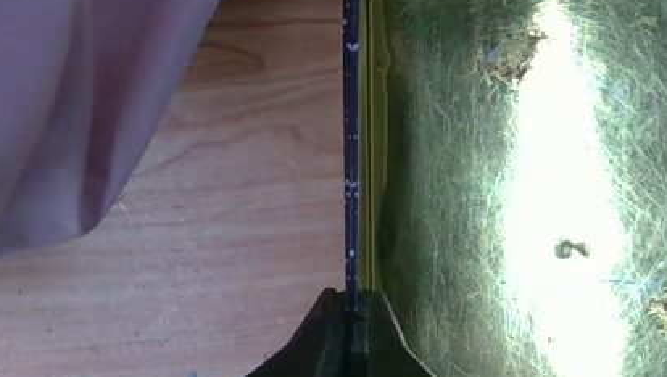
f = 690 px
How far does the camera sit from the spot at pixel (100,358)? Roughly 18.5 cm
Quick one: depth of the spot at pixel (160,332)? Roughly 18.2 cm
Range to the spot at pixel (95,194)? Roughly 11.0 cm
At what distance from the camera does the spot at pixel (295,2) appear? Roughly 16.2 cm
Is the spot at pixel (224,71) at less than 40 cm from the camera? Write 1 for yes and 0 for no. 1
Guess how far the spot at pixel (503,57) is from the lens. Roughly 16.1 cm
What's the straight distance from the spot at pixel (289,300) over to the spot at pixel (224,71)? Roughly 5.9 cm
